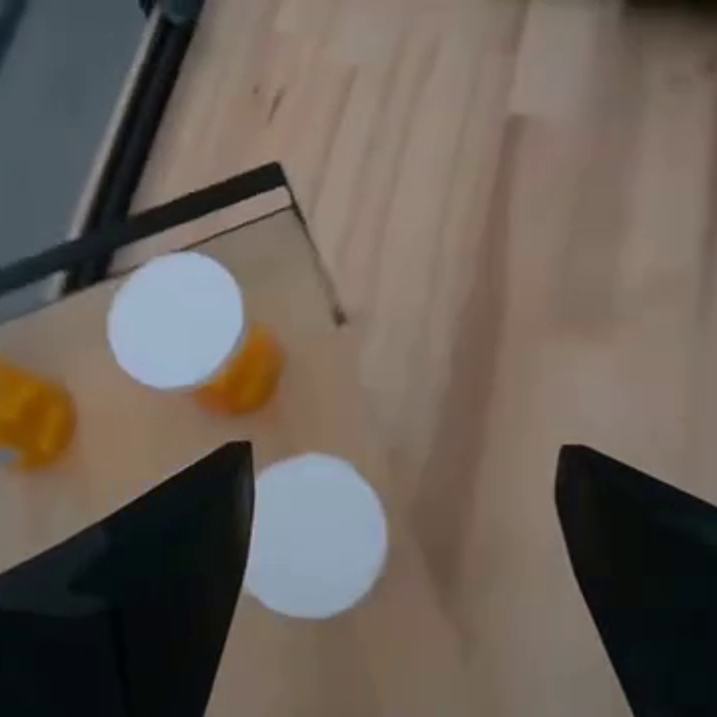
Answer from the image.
As far as I can tell, the white cap located at 317,551 is 18 centimeters from the camera.
The planar move that aligns the end effector with the white cap located at 317,551 is 2 centimeters left and 5 centimeters down.
